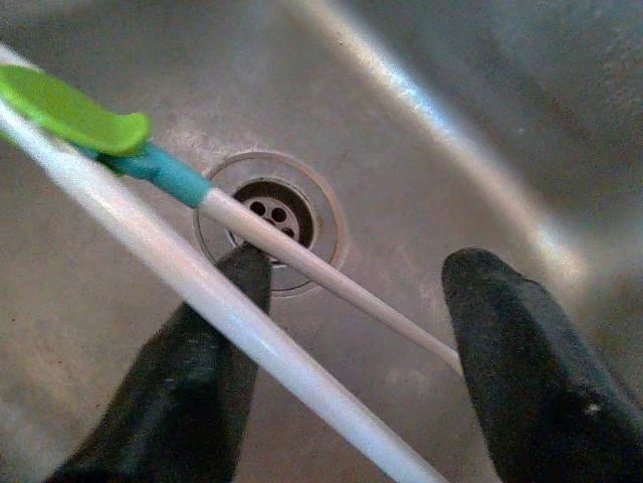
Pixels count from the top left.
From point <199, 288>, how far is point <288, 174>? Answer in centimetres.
18.7 centimeters
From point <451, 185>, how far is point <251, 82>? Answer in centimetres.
15.2 centimeters
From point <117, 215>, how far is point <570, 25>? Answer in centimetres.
23.9 centimeters
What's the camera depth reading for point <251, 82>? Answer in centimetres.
25.6 centimeters
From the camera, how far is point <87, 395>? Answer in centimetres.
17.4 centimeters
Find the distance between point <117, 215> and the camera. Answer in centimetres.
6.8 centimeters
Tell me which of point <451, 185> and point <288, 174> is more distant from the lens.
Point <451, 185>
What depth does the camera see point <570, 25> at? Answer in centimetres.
20.7 centimeters
